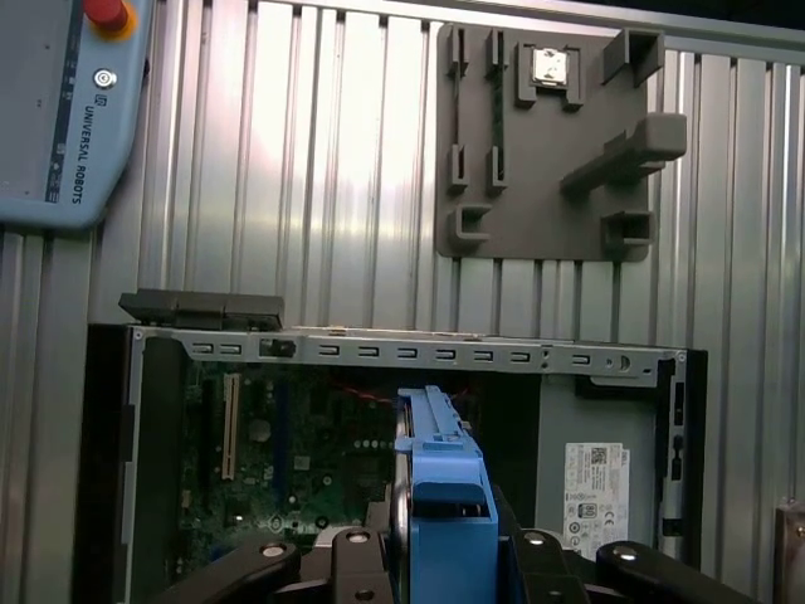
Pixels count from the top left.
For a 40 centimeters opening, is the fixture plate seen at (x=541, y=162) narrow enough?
Yes.
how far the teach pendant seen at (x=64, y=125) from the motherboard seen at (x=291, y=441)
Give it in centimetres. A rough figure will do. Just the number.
32
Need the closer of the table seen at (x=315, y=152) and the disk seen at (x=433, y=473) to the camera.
disk
